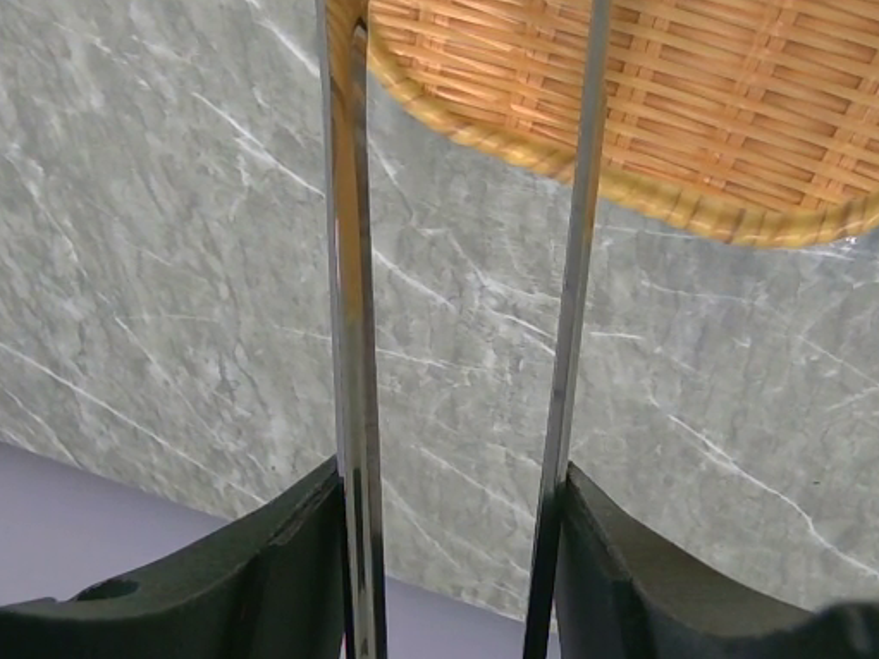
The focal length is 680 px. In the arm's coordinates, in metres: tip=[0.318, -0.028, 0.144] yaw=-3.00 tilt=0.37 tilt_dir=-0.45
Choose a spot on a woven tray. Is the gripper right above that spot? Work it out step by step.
Woven tray: at (788, 110)
Spot straight below the gripper: (583, 220)
Offset right in the picture ~ 0.060 m
Offset up in the picture ~ 0.049 m
Picture right, in the arm's axes = (cos(yaw), sin(yaw)) = (cos(-3.00), sin(-3.00)) = (-0.990, -0.141)
Picture up, in the arm's axes = (-sin(yaw), cos(yaw)) = (0.141, -0.990)
Move = offset right * picture right + offset up * picture up = 0.060 * (-0.990, -0.141) + 0.049 * (0.141, -0.990) = (-0.052, -0.057) m
New position = tip + move = (0.318, -0.028) + (-0.052, -0.057) = (0.266, -0.085) m
Length of the move = sqrt((-0.052)**2 + (-0.057)**2) = 0.077 m
Lined up (within 0.02 m)? 0.077 >= 0.02, so no
